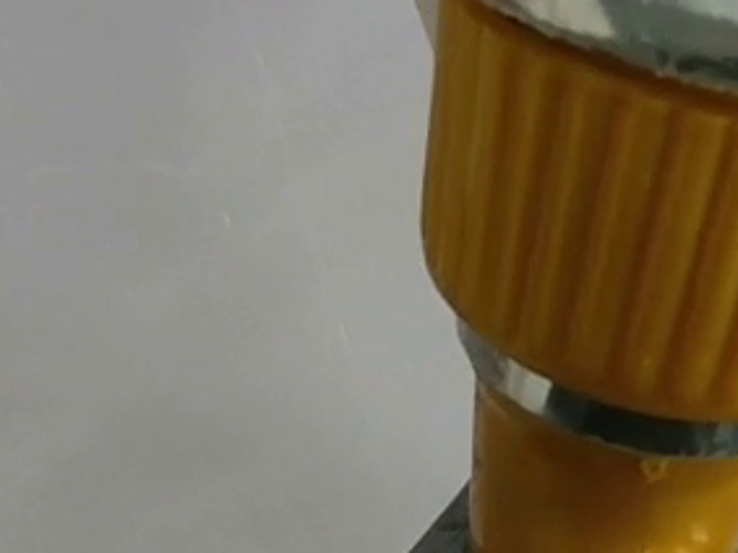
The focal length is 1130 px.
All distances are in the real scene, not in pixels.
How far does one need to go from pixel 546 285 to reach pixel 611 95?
1.5 centimetres

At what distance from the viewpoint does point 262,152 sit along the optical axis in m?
0.563

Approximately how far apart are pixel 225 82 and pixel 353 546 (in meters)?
0.238

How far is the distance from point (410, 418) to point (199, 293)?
0.119m

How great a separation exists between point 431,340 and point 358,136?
0.104 m

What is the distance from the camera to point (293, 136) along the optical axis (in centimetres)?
55.9

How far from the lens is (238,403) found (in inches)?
23.06

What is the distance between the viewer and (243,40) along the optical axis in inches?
21.89

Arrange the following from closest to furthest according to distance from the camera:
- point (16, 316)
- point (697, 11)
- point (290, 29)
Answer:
point (697, 11) < point (290, 29) < point (16, 316)

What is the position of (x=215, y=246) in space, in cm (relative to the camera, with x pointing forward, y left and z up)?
(57.4, 7.1, 1.4)

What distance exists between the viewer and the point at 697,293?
2.81 inches

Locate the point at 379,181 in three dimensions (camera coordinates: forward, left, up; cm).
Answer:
(55.5, -0.7, 4.5)

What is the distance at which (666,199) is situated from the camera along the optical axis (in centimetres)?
6.9

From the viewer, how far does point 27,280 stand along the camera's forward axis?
59.4cm

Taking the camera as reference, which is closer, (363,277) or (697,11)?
(697,11)

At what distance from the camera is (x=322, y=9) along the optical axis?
1.795ft

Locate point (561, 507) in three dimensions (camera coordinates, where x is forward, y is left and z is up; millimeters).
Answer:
(86, -15, -18)

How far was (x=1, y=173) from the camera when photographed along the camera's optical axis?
1.927ft

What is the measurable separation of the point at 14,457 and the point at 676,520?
0.565 m

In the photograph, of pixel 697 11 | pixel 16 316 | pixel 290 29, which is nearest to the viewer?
pixel 697 11

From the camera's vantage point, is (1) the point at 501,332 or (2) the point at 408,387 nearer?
(1) the point at 501,332

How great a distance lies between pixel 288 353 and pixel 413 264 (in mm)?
77

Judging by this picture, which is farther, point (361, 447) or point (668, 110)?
point (361, 447)
